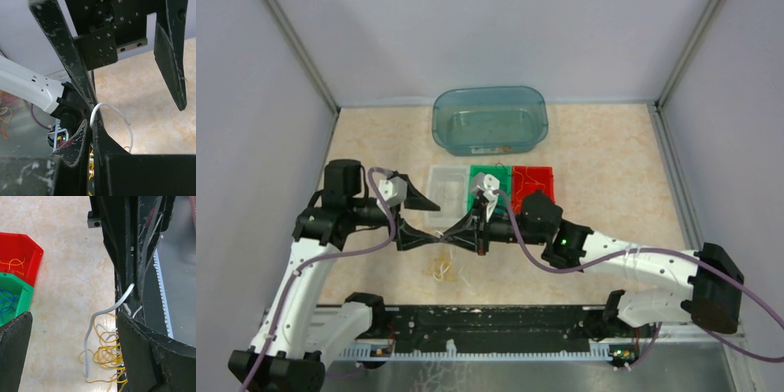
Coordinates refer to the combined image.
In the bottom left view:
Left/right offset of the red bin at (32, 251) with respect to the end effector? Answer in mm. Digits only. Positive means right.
-110
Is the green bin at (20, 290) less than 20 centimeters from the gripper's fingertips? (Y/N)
N
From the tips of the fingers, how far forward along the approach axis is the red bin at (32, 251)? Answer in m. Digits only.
0.308
